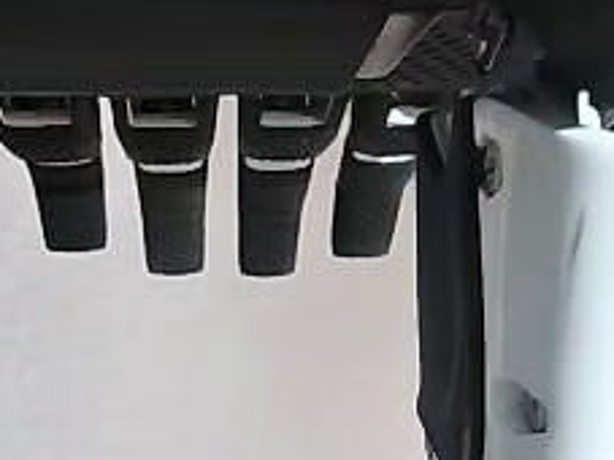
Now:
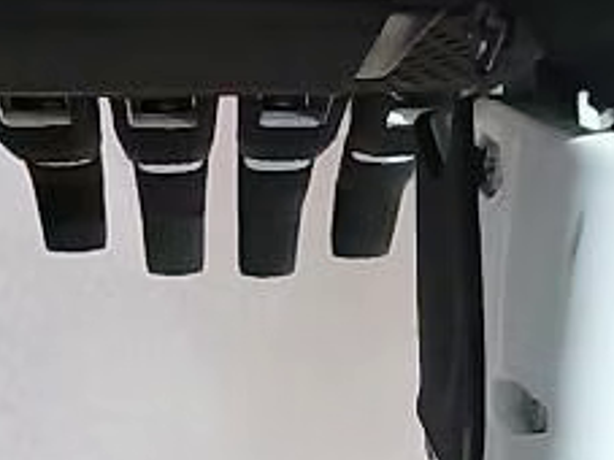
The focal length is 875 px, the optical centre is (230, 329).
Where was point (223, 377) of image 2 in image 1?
[247, 324]
